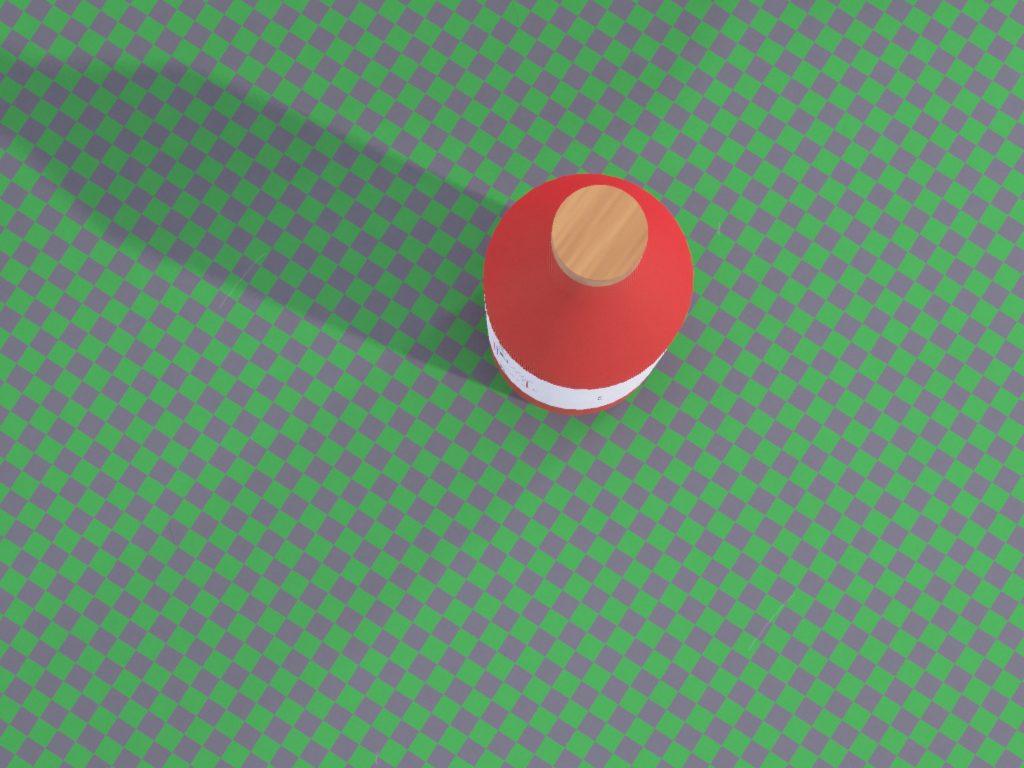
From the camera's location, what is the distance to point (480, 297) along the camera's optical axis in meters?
1.030

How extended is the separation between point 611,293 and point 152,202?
32.9cm

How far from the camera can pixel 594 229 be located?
0.728m

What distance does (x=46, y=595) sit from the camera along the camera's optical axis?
3.345 ft

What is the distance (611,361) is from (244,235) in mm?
262

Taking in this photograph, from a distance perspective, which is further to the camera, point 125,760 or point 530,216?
point 125,760

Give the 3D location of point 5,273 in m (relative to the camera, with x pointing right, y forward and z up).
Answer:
(-0.223, 1.030, 0.049)

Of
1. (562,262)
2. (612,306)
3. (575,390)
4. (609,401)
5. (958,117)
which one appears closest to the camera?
(562,262)

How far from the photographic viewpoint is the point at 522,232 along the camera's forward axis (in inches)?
32.23

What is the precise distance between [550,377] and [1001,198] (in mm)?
284

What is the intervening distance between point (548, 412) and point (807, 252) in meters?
0.134

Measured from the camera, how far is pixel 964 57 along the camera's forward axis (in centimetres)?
103.8

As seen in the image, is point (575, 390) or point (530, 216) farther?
point (575, 390)

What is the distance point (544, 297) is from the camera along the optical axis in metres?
0.801

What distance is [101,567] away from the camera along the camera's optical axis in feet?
3.348

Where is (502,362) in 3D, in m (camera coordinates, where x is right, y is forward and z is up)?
(-0.004, 0.949, 0.009)

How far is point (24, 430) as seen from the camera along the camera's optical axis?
3.363 ft
